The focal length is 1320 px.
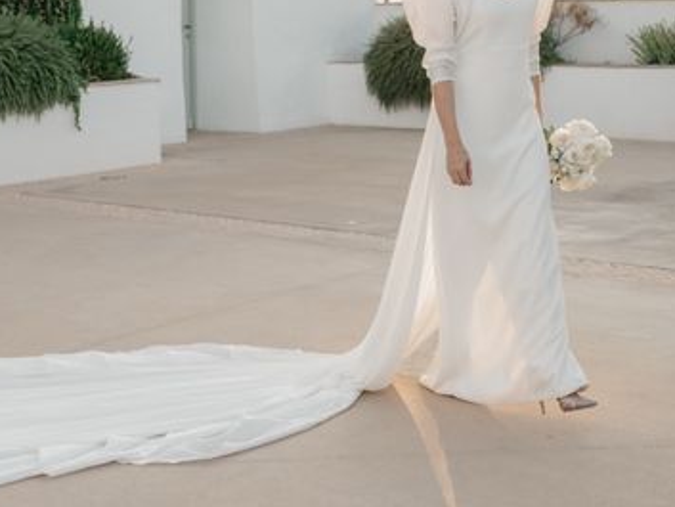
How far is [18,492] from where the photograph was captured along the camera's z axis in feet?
12.3

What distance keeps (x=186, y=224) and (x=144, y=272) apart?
5.25 ft

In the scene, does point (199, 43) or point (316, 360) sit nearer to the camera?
point (316, 360)

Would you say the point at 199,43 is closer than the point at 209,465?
No

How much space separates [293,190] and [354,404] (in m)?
5.60

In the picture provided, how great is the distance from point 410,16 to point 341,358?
1272mm

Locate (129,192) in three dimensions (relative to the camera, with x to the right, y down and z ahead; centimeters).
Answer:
(-159, -46, 1001)

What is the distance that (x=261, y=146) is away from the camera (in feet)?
43.5

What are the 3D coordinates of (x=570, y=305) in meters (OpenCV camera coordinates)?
(1.06, 0.23, 6.19)

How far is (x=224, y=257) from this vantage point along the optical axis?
24.2 feet

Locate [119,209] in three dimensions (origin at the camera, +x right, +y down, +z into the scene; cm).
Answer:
(-153, -31, 921)

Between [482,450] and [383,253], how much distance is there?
11.4 feet

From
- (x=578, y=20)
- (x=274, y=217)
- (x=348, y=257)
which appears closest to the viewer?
(x=348, y=257)

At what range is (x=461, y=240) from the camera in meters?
4.50

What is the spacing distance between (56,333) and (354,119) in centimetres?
989

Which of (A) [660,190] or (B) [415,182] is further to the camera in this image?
(A) [660,190]

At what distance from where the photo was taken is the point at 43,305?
245 inches

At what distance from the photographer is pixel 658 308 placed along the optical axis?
6123mm

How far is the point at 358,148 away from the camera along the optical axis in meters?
12.9

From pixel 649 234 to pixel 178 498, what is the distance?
498 centimetres

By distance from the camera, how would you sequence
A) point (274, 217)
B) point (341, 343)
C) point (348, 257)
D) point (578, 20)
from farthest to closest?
point (578, 20) → point (274, 217) → point (348, 257) → point (341, 343)

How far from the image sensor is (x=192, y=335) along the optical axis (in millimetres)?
5605

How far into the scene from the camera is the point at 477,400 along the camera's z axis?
14.9 ft
